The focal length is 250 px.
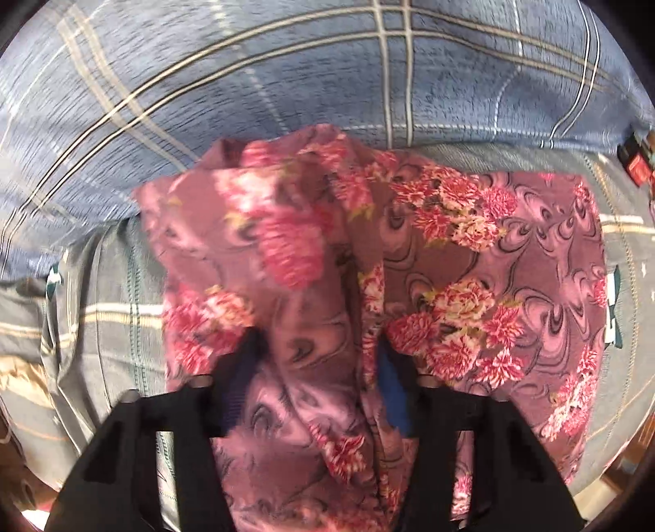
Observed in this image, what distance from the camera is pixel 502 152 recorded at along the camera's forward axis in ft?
0.492

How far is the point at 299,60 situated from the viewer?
0.322 feet

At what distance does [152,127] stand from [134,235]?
0.358 ft

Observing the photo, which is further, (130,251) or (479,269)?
(130,251)

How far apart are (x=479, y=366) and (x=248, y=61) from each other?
0.688 feet

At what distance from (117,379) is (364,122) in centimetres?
30.7

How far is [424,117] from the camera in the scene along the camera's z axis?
0.138 metres

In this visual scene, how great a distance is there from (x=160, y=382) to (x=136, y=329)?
0.048 metres

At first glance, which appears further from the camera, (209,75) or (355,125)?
(355,125)

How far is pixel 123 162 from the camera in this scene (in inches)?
5.38

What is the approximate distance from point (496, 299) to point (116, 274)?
298 mm

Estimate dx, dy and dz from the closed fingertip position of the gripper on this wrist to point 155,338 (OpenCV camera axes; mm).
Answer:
(-123, 19, 28)

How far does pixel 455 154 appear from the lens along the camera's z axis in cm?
16.0

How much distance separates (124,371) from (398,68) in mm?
311

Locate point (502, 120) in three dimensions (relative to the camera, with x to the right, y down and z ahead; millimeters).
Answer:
(139, -111, 126)

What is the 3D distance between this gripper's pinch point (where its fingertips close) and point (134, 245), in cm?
17.8

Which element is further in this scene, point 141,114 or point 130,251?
point 130,251

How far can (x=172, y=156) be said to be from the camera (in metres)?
0.146

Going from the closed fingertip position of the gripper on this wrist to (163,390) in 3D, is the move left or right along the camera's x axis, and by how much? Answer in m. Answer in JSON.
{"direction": "left", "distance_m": 0.120}

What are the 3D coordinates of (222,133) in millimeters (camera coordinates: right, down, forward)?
(-62, -88, 139)

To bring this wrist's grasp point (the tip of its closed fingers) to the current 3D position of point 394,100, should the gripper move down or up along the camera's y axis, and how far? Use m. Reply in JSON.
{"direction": "up", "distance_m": 0.138}

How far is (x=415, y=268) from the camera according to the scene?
0.135 metres

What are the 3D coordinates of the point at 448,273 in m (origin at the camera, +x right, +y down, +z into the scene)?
(0.075, 0.003, 0.130)

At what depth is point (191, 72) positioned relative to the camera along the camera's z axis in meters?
0.092

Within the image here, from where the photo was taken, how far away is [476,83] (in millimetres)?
101
